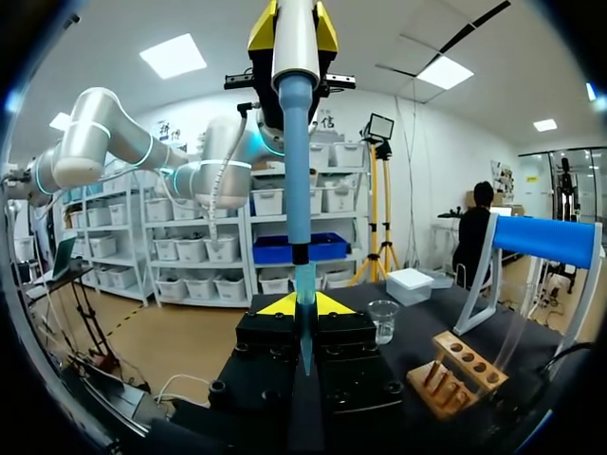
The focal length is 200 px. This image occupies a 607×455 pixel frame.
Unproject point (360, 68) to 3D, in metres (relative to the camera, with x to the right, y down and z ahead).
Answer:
(0.623, -1.785, 1.777)

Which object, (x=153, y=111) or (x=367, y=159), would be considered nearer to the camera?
(x=367, y=159)

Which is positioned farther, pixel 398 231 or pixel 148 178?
pixel 398 231

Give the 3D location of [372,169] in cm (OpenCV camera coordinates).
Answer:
(58.7, -47.5, 171.1)

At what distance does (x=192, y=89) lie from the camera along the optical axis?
1.845 m

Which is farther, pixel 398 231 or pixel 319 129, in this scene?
pixel 398 231

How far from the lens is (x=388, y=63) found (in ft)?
5.216

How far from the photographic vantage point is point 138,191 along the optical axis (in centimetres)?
178.5

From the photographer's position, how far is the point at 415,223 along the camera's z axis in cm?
246.9

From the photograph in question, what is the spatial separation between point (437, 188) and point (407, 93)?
4.829 feet

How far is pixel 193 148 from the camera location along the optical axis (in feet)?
6.891

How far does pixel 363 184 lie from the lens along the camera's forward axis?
219.4 centimetres

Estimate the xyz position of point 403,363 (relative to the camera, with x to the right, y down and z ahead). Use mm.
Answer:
(180, 266, 272)

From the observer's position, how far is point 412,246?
97.52 inches

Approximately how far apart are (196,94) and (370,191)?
251.8 centimetres

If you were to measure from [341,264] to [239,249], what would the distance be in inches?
45.60

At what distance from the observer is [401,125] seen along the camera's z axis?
2351mm

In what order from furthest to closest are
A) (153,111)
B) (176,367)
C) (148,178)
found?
(153,111) > (148,178) > (176,367)

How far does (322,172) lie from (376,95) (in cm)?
163.5

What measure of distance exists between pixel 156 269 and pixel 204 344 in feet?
3.960

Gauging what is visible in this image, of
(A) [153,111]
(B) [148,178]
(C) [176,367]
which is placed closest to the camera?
(C) [176,367]

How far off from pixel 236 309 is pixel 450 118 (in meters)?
4.210

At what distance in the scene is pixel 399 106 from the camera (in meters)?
2.334
